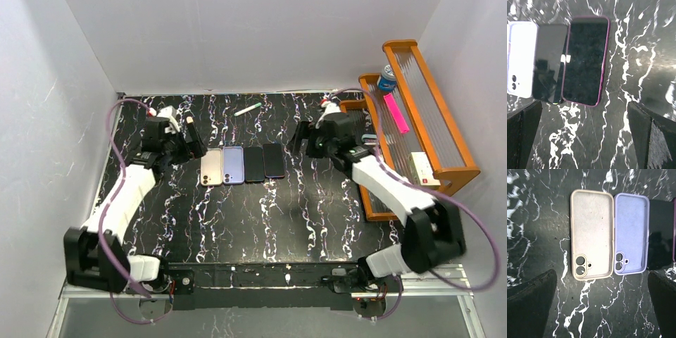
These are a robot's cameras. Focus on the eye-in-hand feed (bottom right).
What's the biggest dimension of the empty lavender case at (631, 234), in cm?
15.3 centimetres.
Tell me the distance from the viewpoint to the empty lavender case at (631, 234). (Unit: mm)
297 millimetres.
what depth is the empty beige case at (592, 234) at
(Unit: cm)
26.8 centimetres.
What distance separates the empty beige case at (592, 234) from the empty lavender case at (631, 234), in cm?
8.0 centimetres.
